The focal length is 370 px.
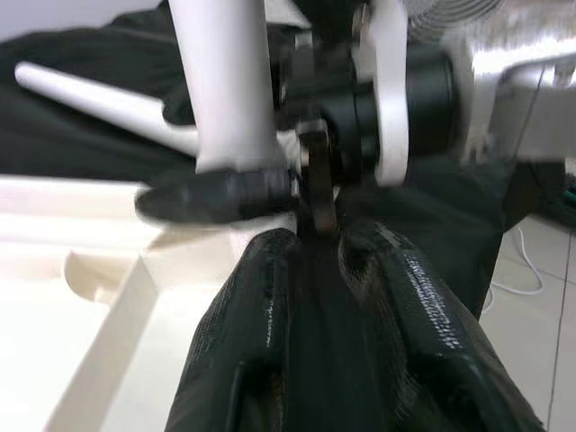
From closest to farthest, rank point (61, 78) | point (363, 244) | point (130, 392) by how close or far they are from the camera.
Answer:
point (363, 244) → point (130, 392) → point (61, 78)

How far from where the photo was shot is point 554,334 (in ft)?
2.904

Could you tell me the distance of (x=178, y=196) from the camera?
0.418 feet

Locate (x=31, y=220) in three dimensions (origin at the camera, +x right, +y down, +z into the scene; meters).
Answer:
(-0.161, 0.002, 0.224)

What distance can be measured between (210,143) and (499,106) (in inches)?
4.45

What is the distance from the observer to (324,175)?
0.130 metres

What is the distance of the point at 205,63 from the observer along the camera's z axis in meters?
0.138

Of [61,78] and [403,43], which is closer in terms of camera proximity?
[403,43]

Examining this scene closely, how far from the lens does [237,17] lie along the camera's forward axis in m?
0.130

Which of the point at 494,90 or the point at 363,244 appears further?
the point at 494,90

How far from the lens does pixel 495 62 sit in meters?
0.125

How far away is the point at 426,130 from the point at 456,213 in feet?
0.430

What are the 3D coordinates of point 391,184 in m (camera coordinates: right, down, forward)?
(0.041, -0.013, 0.151)

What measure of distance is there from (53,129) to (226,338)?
1.143ft

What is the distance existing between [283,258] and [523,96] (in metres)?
0.108

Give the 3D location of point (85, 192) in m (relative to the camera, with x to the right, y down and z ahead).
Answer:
(-0.119, -0.014, 0.208)

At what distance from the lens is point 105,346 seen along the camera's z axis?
0.540 feet

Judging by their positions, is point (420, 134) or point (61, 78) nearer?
point (420, 134)

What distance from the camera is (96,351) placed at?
0.159 metres

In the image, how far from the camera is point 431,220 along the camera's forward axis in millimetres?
248

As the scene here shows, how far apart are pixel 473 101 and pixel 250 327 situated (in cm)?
11.7

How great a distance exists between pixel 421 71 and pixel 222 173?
0.082 metres

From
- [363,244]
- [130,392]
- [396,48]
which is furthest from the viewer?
[130,392]
